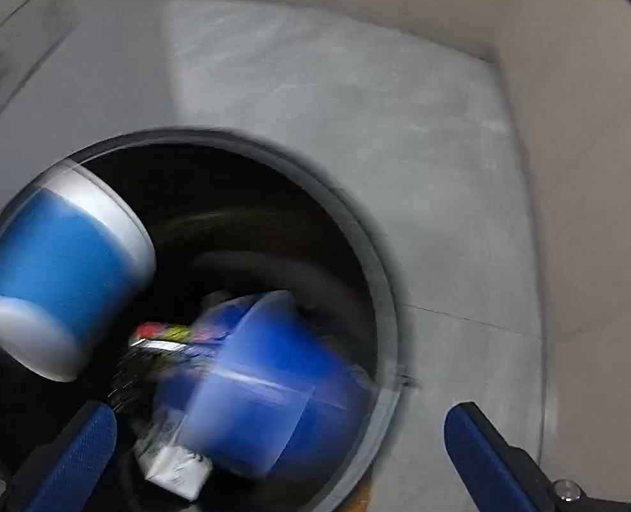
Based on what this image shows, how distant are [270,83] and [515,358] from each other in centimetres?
113.8

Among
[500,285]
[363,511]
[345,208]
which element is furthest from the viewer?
[500,285]

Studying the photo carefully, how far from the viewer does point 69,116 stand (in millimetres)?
390

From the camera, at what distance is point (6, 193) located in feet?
1.010

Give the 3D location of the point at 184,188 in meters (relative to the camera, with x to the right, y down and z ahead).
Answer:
(-0.088, -0.047, 0.253)

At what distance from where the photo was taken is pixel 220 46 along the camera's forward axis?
1307 millimetres

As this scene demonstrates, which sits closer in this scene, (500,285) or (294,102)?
(500,285)

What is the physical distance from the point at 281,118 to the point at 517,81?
952 millimetres

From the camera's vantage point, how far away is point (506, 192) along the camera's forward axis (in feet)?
3.897

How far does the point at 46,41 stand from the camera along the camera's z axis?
0.974 feet

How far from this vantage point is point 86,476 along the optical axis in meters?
0.076

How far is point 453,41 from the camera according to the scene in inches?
60.24

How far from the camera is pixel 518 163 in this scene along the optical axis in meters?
1.266

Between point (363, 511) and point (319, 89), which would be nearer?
point (363, 511)

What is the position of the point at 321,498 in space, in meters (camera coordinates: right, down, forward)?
(0.005, 0.103, 0.143)

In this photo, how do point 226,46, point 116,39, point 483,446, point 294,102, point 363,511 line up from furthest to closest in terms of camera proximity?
point 226,46, point 294,102, point 363,511, point 116,39, point 483,446

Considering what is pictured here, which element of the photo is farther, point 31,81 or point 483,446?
point 31,81

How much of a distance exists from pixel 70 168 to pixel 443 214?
3.411ft

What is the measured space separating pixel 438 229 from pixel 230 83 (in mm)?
822

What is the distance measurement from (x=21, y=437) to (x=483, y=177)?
1.320 m

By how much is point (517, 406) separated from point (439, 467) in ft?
0.923

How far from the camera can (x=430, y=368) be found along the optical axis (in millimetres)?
887

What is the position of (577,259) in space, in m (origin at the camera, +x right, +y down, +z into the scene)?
(0.693, -0.009, 0.862)
